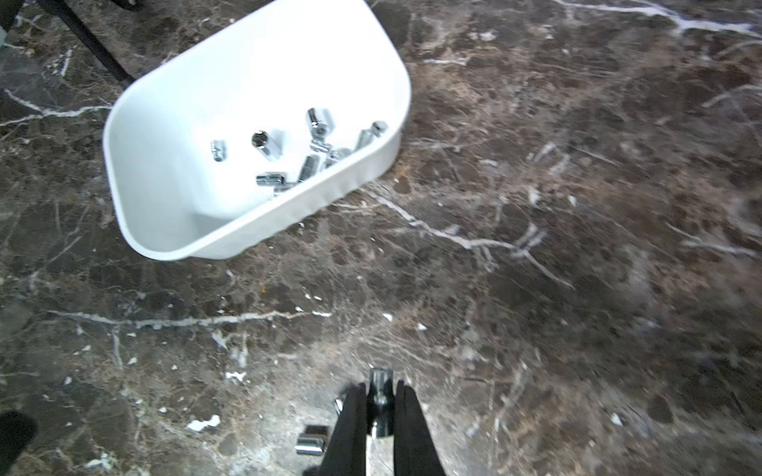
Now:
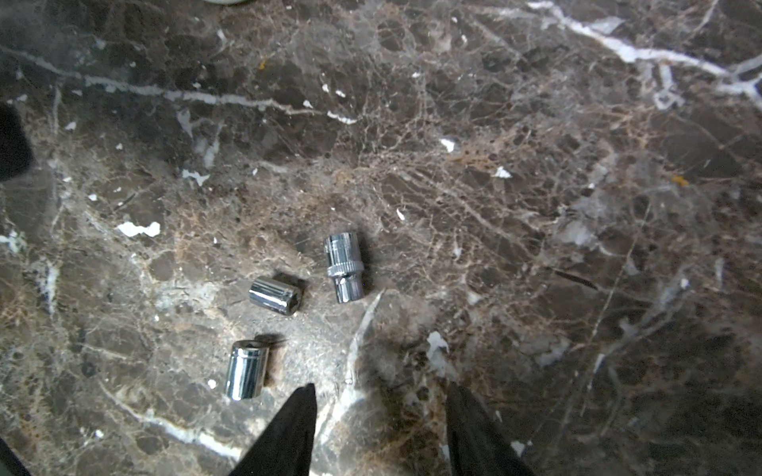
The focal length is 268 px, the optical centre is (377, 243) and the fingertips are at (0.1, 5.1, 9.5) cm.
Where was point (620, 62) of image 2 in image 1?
[464, 249]
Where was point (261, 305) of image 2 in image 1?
[304, 453]
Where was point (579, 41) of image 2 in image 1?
[441, 240]
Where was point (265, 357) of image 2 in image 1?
out of view
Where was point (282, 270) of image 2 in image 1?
[310, 423]
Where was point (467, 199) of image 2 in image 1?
[407, 347]
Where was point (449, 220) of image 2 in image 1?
[400, 363]
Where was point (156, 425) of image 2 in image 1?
out of view
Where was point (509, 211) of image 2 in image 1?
[430, 349]
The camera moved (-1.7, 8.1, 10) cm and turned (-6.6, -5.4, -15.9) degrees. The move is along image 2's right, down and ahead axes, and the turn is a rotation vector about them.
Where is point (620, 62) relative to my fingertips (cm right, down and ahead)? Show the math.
In image 1: (464, 249)
Lens distortion: small
Corrected for the turn = (464, 249) rotated by (6.6, 5.4, 15.9) degrees = (492, 246)
Parallax in y = 246 - 62 = 184 px
Pixels from centre = 246 - 243 = 3 px
Depth = (focal length * move down - pixels from centre * move ahead) / parallax = (268 * 8.1 - 3 * 10) / 184 = (2170.8 - 30) / 184 = 2140.8 / 184 = 11.6 cm
Right of the camera ~ 10.6 cm
Down from the camera ~ -7.3 cm
From the fingertips = (right, down, depth) - fingertips = (10.6, -7.3, 11.6) - (0.1, 5.1, 9.5) = (10.5, -12.4, 2.1) cm
Between the fingers? no
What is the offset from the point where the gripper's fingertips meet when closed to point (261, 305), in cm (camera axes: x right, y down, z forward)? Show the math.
In image 1: (304, 453)
Lens distortion: small, but non-square pixels can throw off triangulation
Estimated depth ~ 12.7 cm
Right of the camera ~ -5.5 cm
Down from the camera ~ 2.7 cm
From the fingertips = (right, down, depth) - fingertips = (-5.5, 2.7, 12.7) - (0.1, 5.1, 9.5) = (-5.6, -2.4, 3.2) cm
Between the fingers? no
